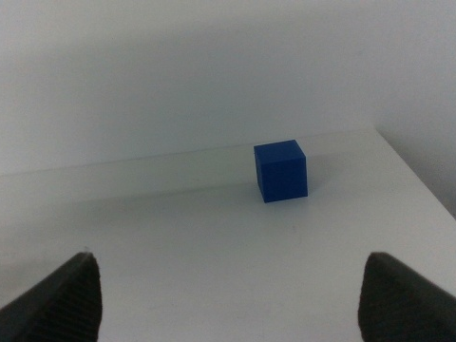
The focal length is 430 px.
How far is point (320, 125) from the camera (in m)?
0.643
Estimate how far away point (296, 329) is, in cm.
33.5
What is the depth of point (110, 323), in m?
0.359
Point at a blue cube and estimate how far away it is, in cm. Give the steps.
Pixel: (278, 156)
Opposite edges: (277, 142), (286, 198)
Span in the image = √((286 - 277)² + (198 - 142)²) = 57 px
Actual span ≈ 6.6 cm
Depth = focal length × actual span / span in the image = 430 × 6.6 / 57 = 49.8 cm
